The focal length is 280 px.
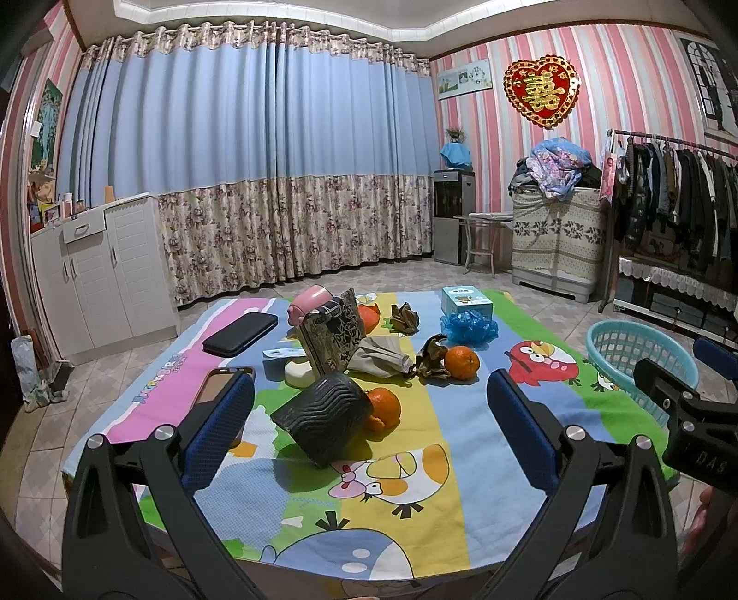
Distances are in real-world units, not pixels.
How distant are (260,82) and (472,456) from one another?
2.785 meters

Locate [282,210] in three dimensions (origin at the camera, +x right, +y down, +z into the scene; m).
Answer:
(-0.751, -0.715, 2.319)

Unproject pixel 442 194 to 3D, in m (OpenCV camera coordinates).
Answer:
(0.800, -1.086, 2.921)

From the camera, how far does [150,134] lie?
1.464 meters

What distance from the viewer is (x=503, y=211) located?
2637 mm

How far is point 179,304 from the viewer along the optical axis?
6.405 feet

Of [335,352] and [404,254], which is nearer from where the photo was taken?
[335,352]

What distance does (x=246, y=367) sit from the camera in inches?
14.82

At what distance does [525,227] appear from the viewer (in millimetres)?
2033

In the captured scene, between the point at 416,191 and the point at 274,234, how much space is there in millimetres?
1641

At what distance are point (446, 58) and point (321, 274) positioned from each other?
3053 millimetres

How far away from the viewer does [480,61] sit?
2181 millimetres

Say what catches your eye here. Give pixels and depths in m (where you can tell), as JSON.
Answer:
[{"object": "pink mug", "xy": [309, 303]}, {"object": "pale blue tissue box", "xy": [465, 300], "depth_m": 0.490}, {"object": "white round tub", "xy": [300, 373], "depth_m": 0.349}, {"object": "full black flat case", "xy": [240, 333], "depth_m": 0.467}, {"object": "peeled orange", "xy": [383, 409], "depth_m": 0.267}, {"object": "orange peel", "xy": [369, 316]}]

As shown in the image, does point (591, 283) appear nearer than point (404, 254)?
Yes

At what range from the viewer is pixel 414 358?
1.340 ft

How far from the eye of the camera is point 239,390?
9.3 cm

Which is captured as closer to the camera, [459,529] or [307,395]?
[459,529]

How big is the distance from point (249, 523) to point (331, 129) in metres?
2.829
